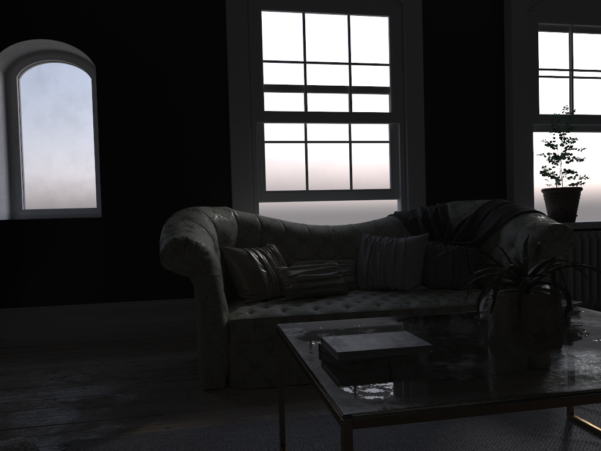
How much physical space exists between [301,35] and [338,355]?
388 cm

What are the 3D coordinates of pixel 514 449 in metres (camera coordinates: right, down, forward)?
(0.92, 0.92, 2.24)

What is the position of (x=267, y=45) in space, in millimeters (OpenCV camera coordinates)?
(-295, -1724, 4713)

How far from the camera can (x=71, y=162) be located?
4.83m

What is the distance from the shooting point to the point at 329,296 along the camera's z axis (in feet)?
12.4

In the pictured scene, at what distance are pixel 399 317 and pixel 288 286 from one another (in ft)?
4.63

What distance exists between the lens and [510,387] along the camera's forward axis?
136cm

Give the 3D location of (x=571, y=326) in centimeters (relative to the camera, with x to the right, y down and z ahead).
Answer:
(107, 36, 206)

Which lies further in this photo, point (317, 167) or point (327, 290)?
point (317, 167)

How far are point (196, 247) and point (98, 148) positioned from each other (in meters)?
2.30

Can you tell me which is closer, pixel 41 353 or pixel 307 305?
pixel 307 305

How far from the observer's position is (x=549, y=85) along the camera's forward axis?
525 centimetres

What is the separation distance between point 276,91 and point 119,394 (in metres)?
2.92

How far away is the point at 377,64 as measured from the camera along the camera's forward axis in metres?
4.91

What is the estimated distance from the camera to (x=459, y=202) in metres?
4.39

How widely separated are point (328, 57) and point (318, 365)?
3813 mm

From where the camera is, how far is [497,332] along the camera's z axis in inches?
69.4

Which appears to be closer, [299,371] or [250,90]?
[299,371]

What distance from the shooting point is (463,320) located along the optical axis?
2239 millimetres

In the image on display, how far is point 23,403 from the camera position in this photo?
3.00 meters

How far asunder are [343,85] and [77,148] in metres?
2.54

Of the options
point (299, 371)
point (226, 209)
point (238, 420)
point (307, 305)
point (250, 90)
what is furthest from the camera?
point (250, 90)

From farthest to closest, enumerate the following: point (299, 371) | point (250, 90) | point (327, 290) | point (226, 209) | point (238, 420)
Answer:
point (250, 90), point (226, 209), point (327, 290), point (299, 371), point (238, 420)
